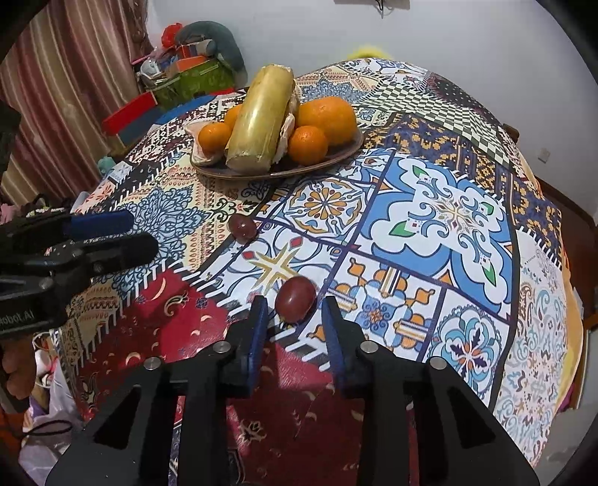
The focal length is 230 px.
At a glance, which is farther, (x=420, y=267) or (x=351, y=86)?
(x=351, y=86)

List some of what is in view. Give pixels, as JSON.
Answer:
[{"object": "curtain", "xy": [56, 93]}, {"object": "brown plate", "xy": [336, 159]}]

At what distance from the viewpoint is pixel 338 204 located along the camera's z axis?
0.565 feet

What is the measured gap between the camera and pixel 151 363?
6.3 cm

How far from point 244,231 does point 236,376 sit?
4.31 inches

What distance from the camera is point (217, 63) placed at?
3.841 ft

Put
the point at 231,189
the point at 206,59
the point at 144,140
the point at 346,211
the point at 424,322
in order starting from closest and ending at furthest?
the point at 424,322, the point at 346,211, the point at 231,189, the point at 144,140, the point at 206,59

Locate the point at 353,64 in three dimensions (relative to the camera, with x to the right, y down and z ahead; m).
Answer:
(0.139, -0.417, 0.389)

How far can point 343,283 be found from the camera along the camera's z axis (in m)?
0.132

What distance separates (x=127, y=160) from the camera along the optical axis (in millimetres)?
344

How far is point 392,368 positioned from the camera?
6.5 cm

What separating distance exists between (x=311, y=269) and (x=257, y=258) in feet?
0.122

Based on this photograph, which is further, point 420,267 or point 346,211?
point 346,211

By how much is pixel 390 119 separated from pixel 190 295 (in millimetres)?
305

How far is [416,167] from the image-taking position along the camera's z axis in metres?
0.180

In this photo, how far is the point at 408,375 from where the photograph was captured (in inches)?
2.41

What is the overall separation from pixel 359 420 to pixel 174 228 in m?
0.202

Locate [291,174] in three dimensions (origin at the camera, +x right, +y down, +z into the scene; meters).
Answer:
(-0.001, -0.058, 0.176)
